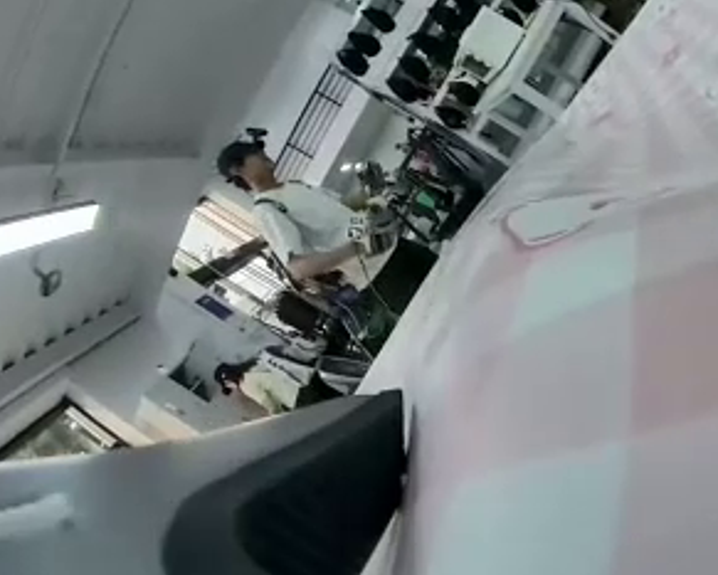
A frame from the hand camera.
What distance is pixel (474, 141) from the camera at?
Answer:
About 96.7 in.
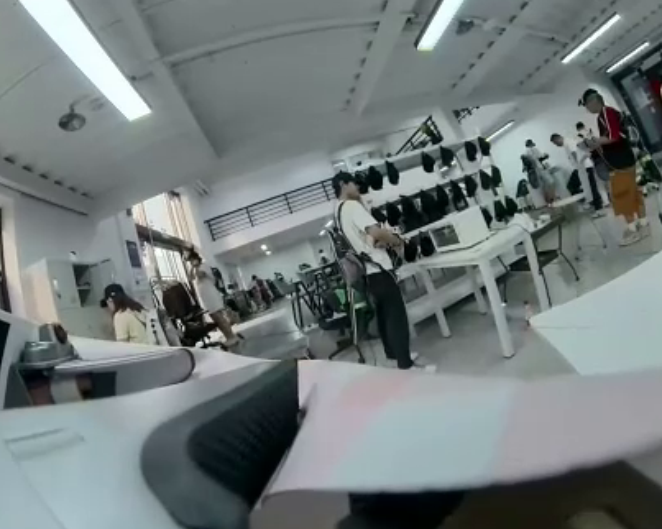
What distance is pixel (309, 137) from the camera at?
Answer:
About 116.4 in.
